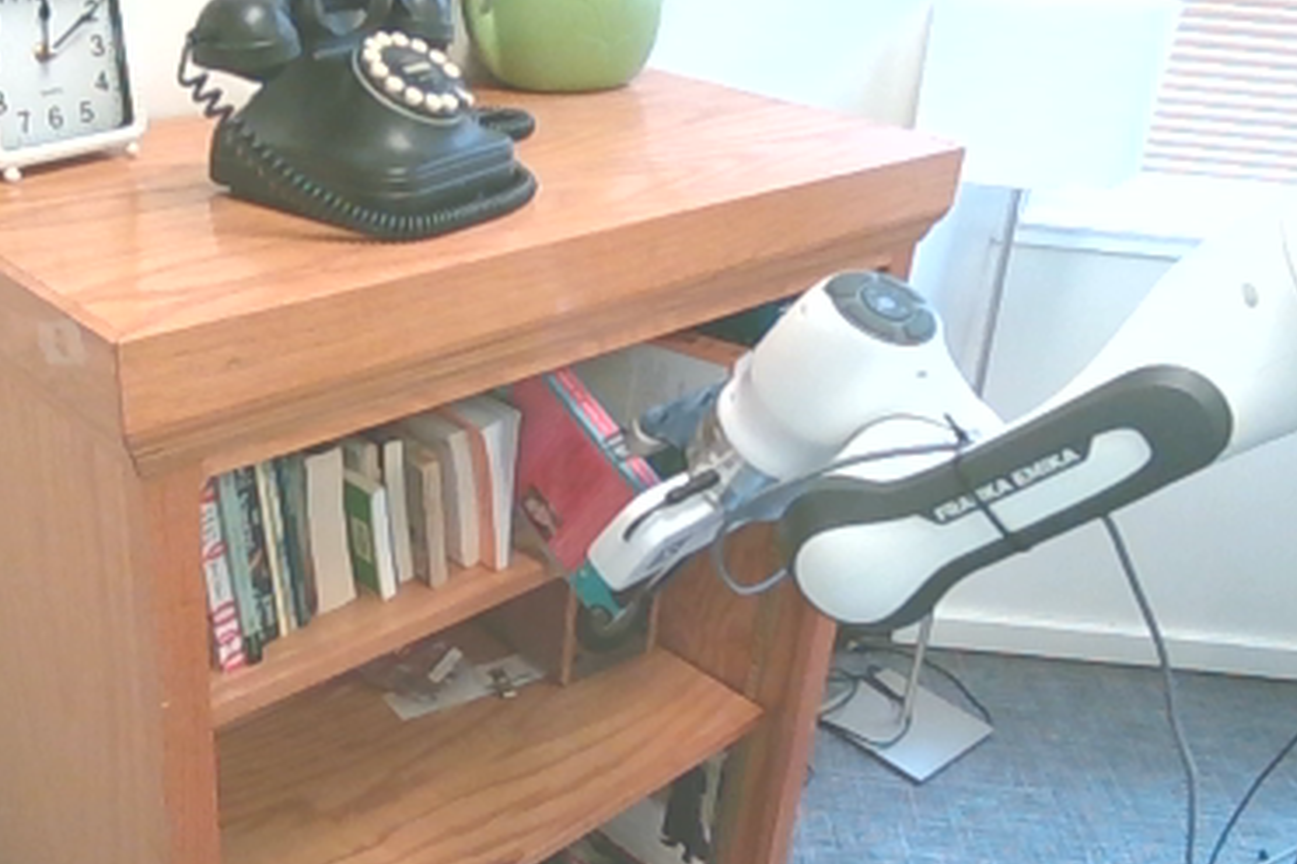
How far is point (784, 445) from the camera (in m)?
0.881
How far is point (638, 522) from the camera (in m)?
0.907
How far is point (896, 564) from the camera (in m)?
0.773
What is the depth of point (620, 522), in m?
0.932
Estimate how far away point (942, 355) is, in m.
0.828
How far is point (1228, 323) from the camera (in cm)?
66.2
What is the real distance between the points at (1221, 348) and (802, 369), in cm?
23.3
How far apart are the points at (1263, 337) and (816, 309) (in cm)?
24.2
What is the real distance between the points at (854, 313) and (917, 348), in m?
0.041
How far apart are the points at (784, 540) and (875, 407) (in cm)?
10.0
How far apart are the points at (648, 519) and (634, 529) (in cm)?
1.4
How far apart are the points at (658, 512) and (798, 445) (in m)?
0.098
